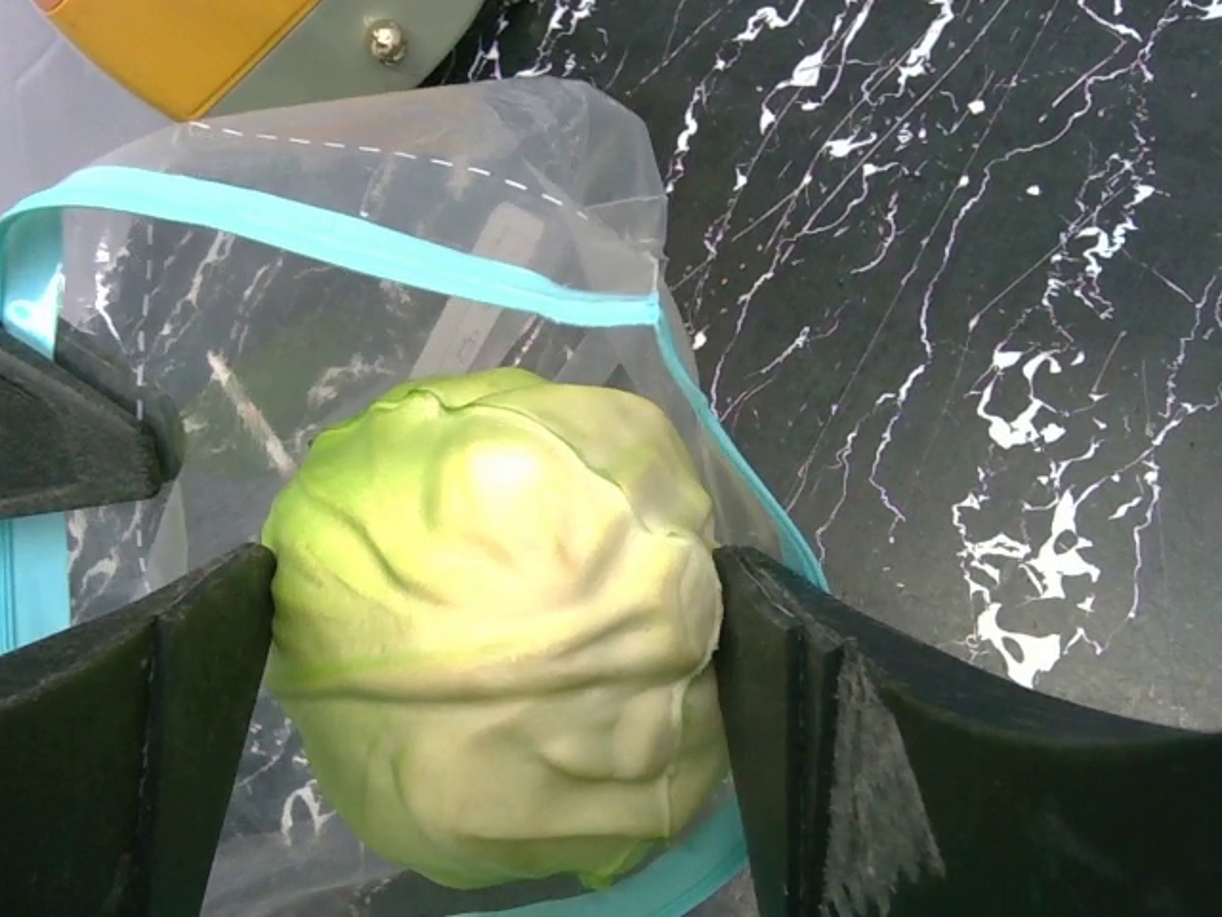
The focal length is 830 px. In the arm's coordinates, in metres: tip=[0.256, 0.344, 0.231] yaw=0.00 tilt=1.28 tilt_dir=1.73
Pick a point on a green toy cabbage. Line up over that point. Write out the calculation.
Green toy cabbage: at (487, 530)
Spot straight below the gripper: (491, 562)
Error right in the picture ≈ 0.013 m
Error up in the picture ≈ -0.002 m
Picture right, in the arm's axes = (cos(yaw), sin(yaw)) = (cos(0.00), sin(0.00)) = (1.000, 0.000)
Picture up, in the arm's axes = (-sin(yaw), cos(yaw)) = (0.000, 1.000)
Move = error right · picture right + error up · picture up = 0.013 · (1.000, 0.000) + (-0.002) · (0.000, 1.000) = (0.013, -0.002) m
Goal = tip + move = (0.256, 0.344) + (0.013, -0.002) = (0.269, 0.342) m
Length of the move = √(0.013² + (-0.002)²) = 0.013 m
Lined up before moving (within 0.02 m)? 0.013 < 0.02, so yes
